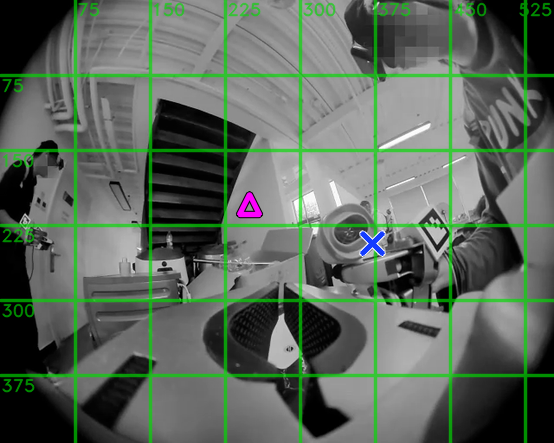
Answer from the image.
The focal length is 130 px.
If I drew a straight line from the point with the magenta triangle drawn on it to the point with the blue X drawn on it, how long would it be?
roughly 1.8 metres
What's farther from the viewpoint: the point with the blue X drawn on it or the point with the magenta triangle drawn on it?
the point with the magenta triangle drawn on it
